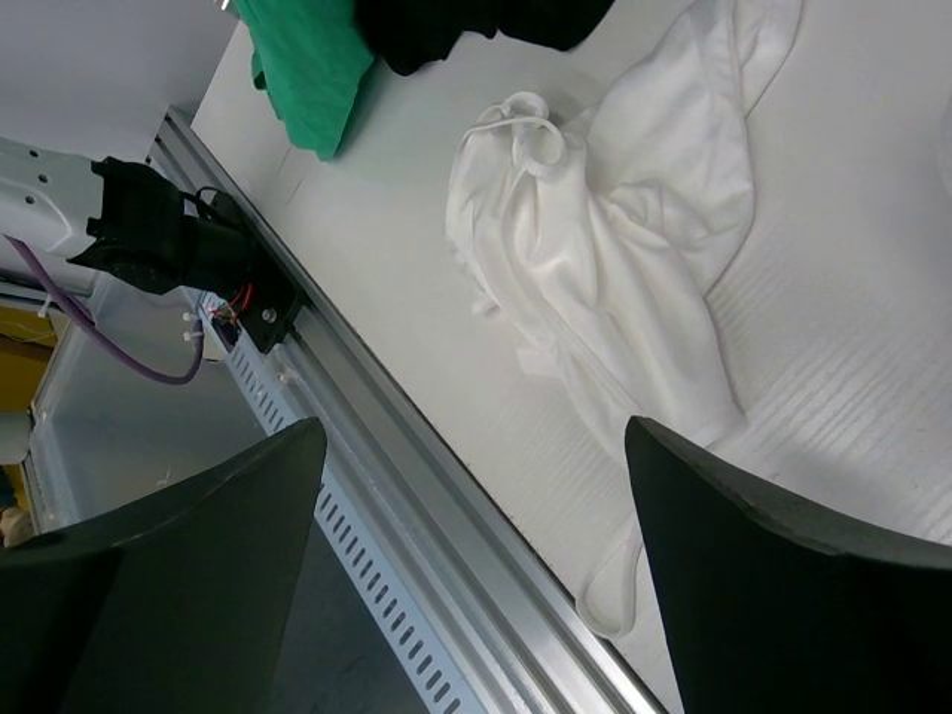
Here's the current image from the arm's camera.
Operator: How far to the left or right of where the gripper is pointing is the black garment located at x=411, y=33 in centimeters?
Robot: 4.9 left
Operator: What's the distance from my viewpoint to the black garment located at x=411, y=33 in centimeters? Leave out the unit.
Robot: 43.4
